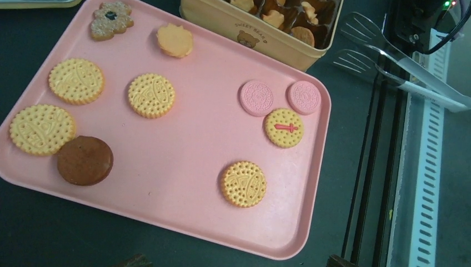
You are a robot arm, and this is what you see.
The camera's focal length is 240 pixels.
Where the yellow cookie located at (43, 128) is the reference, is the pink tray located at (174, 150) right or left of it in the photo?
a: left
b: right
b

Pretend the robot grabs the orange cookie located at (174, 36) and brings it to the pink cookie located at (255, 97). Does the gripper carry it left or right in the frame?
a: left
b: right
b

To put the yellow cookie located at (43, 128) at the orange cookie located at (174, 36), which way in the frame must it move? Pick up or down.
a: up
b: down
a

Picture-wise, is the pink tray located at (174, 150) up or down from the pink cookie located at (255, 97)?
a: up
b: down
b

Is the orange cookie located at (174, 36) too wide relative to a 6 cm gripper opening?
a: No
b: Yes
a

